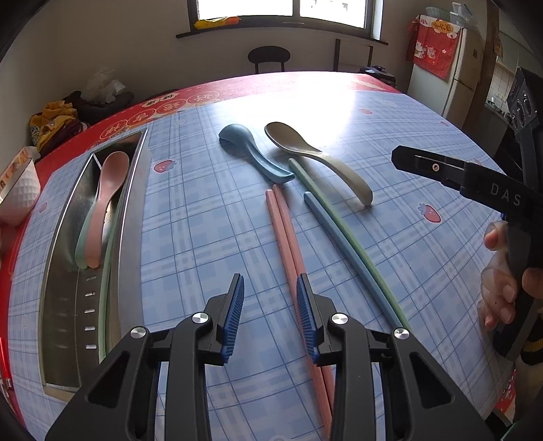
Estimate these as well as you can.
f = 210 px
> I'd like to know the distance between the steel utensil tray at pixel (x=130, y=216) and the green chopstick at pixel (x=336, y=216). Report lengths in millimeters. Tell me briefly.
Best guess: 167 millimeters.
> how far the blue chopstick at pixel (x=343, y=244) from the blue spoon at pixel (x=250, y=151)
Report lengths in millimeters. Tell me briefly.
Just about 138 millimeters.
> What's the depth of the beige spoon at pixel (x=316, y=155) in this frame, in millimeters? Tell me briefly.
Looks like 199 millimeters.
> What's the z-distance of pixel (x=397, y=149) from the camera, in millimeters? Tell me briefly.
Maybe 130 millimeters.
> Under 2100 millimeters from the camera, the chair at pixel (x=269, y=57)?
Yes.
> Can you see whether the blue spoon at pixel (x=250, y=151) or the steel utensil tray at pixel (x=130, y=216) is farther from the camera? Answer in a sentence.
That's the blue spoon.
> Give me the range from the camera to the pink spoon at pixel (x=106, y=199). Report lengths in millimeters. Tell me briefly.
Maybe 167 millimeters.
